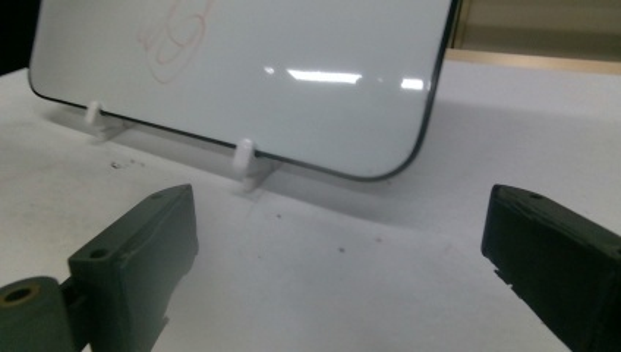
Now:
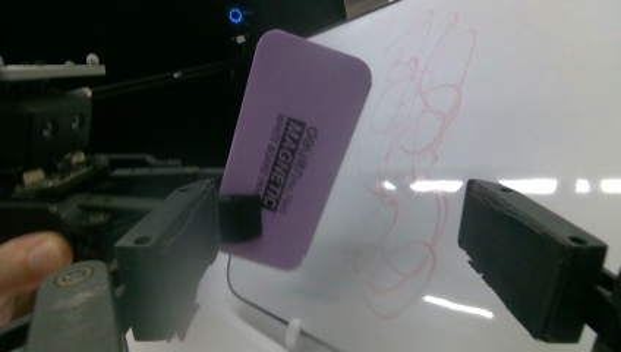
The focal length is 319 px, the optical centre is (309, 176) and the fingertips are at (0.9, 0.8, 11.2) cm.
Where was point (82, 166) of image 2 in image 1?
out of view
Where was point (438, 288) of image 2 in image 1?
[204, 51]
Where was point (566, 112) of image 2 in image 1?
out of view
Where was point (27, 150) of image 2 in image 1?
out of view
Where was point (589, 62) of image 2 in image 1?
out of view
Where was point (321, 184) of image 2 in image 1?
out of view
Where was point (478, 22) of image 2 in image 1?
out of view
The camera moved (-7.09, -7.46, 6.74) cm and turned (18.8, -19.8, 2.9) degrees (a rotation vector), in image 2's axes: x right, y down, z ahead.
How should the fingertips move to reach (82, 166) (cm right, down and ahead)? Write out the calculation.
In image 1: out of view, so can't triangulate
Depth ~ 17.5 cm
Right of the camera ~ -12.6 cm
Down from the camera ~ -0.6 cm
Offset = (right, down, depth) - fingertips = (-12.6, -0.6, 17.5) - (0.9, 0.8, 11.2) = (-13.5, -1.4, 6.3) cm
Between the fingers? no
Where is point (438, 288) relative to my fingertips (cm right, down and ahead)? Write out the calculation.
In image 1: (204, 51)
Lens distortion: small
Corrected for the turn = (204, 51) rotated by (-18.8, 19.8, -2.9) degrees = (319, 168)
Disparity in y = 168 - 288 = -120 px
Pixels from centre = 168 - 176 = -8 px
Depth = (focal length * move down - pixels from centre * move ahead) / disparity = (319 * (-7.46) - (-8) * 6.74) / (-120) = (-2379.74 - (-53.92)) / (-120) = -2325.82 / (-120) = 19.4 cm
Right of the camera = (x - centre x) * depth / focal length = (438 - 309) * 19.4 / 319 = 7.8 cm
Down from the camera = (y - centre y) * depth / focal length = (288 - 176) * 19.4 / 319 = 6.8 cm
Offset = (right, down, depth) - fingertips = (7.8, 6.8, 19.4) - (0.9, 0.8, 11.2) = (6.9, 6.0, 8.2) cm
Between the fingers? no
